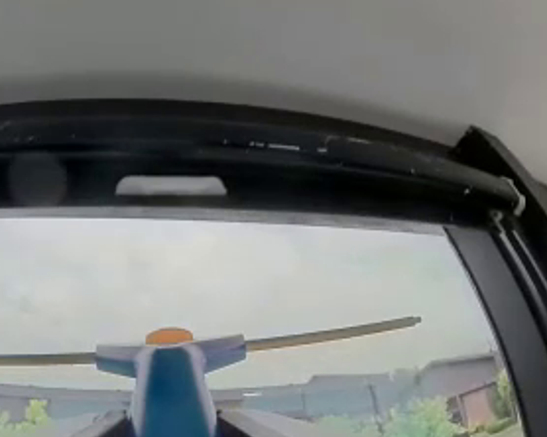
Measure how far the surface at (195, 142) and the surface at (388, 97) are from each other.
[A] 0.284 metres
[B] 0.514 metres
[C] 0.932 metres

A

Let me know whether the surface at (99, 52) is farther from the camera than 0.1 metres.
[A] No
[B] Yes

B

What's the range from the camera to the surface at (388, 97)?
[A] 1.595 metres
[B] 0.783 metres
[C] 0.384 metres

C

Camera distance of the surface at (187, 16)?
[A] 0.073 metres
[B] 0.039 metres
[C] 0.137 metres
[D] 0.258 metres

D

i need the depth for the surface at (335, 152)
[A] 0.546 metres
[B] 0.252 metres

B

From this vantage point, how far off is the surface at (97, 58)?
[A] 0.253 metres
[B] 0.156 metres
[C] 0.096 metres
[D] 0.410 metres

A

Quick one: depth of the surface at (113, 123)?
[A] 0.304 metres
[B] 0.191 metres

B

